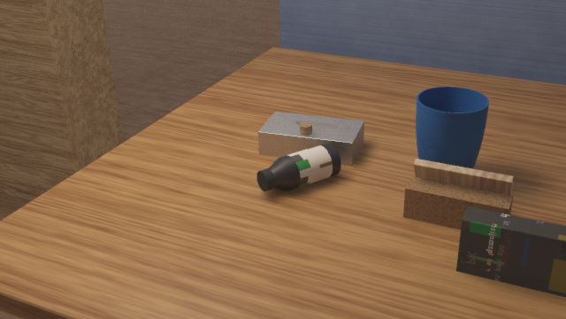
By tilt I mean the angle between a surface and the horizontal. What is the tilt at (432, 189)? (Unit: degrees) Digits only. 1
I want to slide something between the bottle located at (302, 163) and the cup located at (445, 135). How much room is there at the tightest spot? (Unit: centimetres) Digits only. 11.1
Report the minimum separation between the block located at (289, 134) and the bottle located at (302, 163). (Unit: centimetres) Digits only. 1.5
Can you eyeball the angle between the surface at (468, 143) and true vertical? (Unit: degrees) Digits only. 5
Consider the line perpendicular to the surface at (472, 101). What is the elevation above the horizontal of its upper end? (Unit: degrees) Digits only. 1
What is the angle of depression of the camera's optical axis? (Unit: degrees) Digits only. 27
